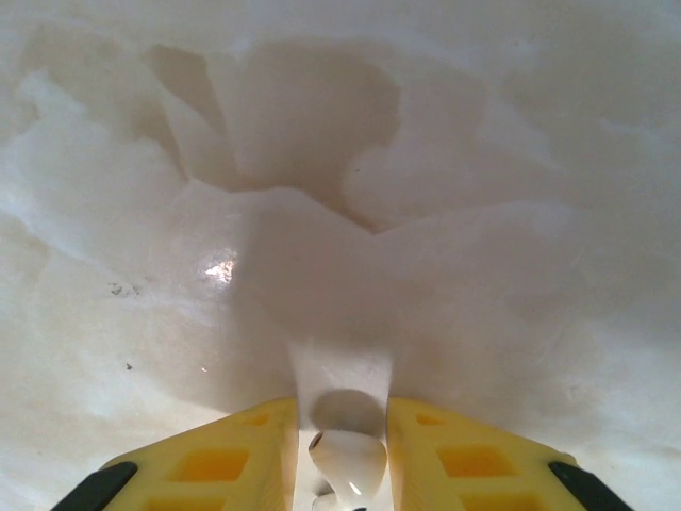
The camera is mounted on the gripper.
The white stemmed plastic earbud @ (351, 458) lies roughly 8 millimeters from the fingertips.
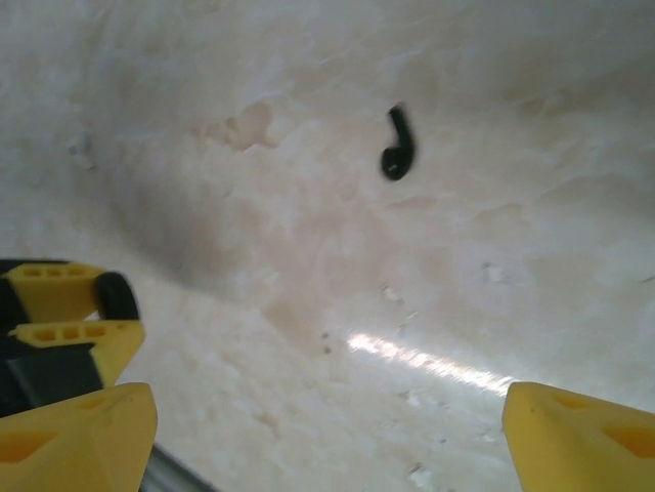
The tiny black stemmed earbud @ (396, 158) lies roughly 121 millimeters from the fingertips.
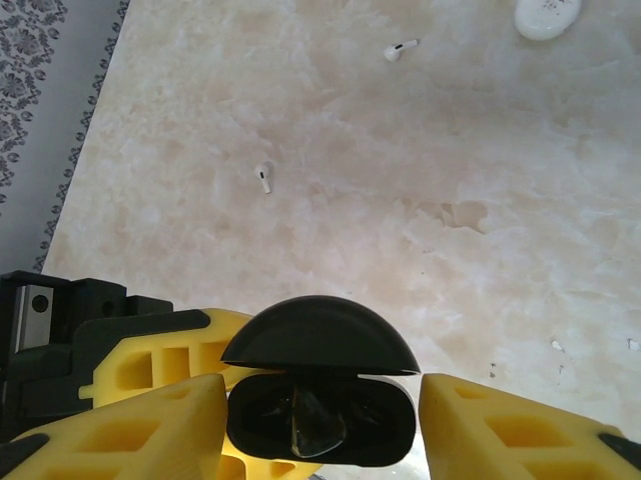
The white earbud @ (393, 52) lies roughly 371 millimeters from the fingertips.
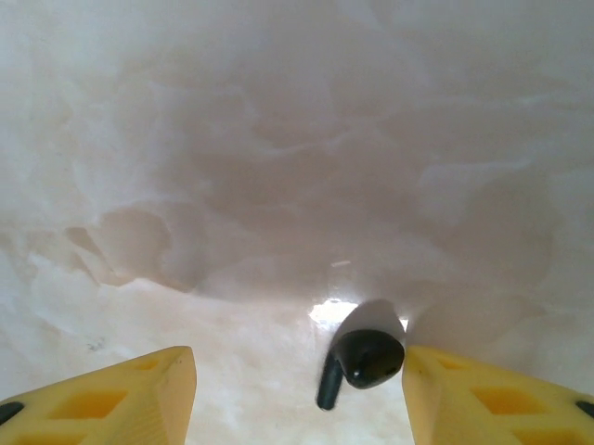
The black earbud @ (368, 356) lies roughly 17 millimeters from the fingertips.
